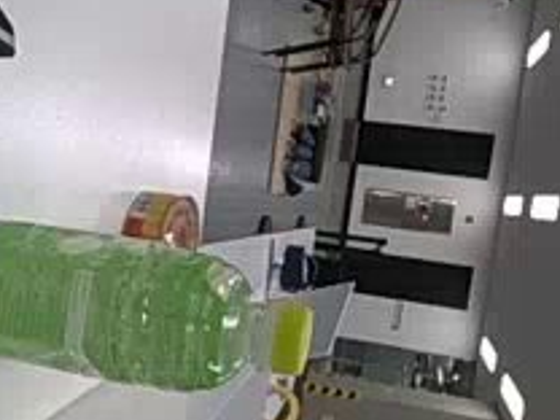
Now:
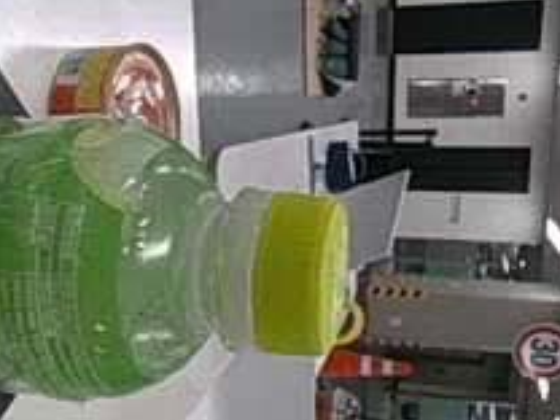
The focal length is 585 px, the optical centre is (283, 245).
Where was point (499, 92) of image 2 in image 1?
[448, 212]
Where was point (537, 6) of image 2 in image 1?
[488, 141]
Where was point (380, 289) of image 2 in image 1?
[316, 386]
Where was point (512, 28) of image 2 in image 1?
[465, 156]
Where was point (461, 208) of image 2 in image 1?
[403, 316]
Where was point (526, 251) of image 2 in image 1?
[460, 366]
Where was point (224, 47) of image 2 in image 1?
hidden
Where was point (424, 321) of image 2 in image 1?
out of view
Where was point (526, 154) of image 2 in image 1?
[468, 273]
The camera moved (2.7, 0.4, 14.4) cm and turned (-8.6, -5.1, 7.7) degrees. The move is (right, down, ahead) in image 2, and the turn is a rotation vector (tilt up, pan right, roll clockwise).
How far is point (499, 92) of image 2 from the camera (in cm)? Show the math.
Same point in image 1: (448, 212)
Lens distortion: small
Without the rotation = (448, 212) rotated by (8.6, 5.1, -7.7) degrees = (498, 93)
Disparity in x = 498 - 499 = -1 px, too small to triangulate
Depth by eye ~ 1029.0 cm
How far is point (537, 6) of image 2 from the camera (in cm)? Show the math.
Same point in image 1: (488, 141)
Lens distortion: small
Without the rotation = (488, 141) rotated by (8.6, 5.1, -7.7) degrees = (536, 9)
Disparity in y = 9 - 6 = 3 px, too small to triangulate
Depth by eye ~ 978.9 cm
